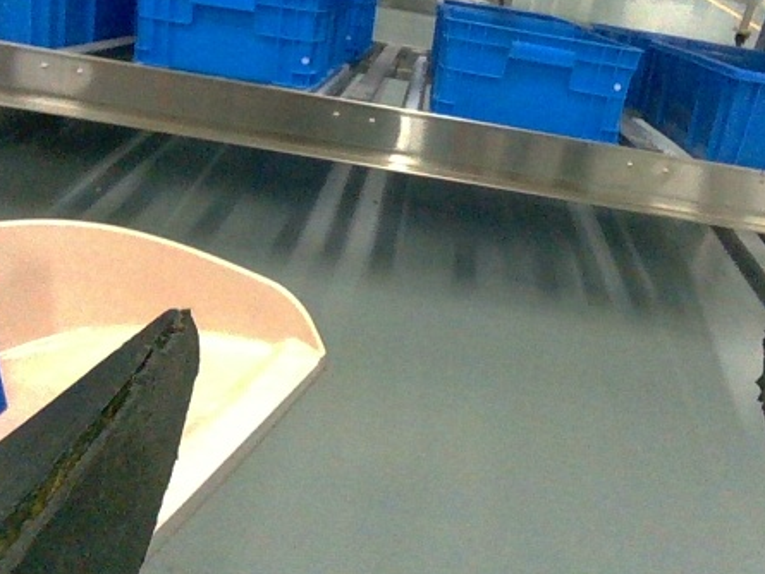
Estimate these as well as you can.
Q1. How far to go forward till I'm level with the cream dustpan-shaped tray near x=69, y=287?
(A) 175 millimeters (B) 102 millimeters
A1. (A)

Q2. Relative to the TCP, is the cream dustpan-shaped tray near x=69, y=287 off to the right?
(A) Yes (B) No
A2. (B)

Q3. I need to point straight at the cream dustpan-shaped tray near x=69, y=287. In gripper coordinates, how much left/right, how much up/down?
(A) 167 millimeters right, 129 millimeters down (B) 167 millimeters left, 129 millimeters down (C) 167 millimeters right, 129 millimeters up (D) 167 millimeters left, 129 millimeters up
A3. (B)

